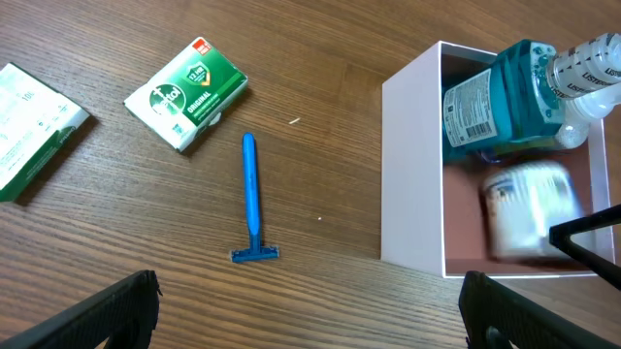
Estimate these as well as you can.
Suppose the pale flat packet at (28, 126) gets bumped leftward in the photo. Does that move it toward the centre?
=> no
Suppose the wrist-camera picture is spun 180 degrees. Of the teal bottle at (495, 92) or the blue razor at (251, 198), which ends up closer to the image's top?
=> the blue razor
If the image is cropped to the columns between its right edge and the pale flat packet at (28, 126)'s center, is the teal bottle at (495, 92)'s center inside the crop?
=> yes
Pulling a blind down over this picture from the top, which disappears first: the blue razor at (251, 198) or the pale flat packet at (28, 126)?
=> the pale flat packet
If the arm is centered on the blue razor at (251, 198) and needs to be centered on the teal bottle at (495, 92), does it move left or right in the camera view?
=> right
